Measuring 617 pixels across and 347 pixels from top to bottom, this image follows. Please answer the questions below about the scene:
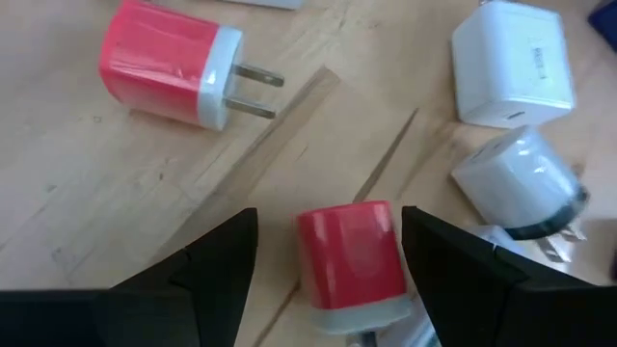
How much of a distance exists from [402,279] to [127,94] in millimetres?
97

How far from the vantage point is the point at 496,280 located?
61 mm

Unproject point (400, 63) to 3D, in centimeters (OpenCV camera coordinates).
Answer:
(4.2, -4.9, 14.2)

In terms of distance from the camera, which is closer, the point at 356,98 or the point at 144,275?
the point at 144,275

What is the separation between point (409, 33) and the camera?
0.481ft

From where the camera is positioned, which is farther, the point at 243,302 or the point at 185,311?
the point at 243,302

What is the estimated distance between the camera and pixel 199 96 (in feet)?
0.301

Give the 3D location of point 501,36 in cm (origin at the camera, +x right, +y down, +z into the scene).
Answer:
(7.7, -5.4, 12.3)

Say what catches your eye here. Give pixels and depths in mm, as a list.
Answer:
- red plug (352, 262): 86 mm
- white cube (514, 63): 120 mm

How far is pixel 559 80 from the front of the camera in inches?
4.86

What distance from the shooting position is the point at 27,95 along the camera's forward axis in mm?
105

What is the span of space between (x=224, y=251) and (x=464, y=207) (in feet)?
0.344

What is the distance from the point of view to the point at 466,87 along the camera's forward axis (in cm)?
13.5

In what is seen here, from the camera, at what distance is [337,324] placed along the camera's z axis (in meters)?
0.084

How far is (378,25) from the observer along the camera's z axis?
0.471 ft

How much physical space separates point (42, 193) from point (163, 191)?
3.6cm

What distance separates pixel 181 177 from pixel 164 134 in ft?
0.056

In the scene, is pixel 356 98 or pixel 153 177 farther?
pixel 356 98
